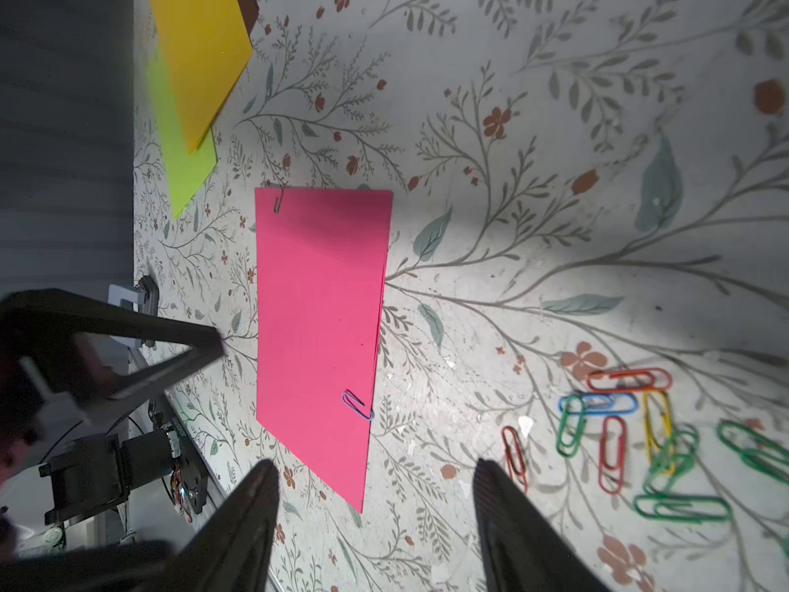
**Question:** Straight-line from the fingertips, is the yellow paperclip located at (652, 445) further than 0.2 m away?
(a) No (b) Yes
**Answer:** a

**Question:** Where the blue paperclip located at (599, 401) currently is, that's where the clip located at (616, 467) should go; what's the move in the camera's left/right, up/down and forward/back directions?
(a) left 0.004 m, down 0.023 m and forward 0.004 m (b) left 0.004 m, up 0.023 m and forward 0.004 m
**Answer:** b

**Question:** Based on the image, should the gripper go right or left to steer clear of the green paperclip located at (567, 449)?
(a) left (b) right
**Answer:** a

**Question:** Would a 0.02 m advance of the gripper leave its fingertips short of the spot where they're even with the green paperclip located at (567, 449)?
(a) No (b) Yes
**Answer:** b

